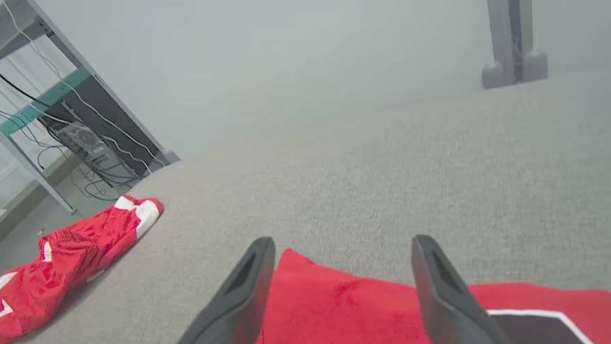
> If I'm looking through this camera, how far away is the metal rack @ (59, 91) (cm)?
158.5
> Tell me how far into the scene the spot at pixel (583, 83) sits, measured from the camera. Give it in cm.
30.4
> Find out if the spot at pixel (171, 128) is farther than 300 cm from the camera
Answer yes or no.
no
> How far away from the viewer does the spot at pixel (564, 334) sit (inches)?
5.1
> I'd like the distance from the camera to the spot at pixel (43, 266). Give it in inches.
16.9
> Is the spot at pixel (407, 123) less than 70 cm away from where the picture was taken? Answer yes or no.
yes
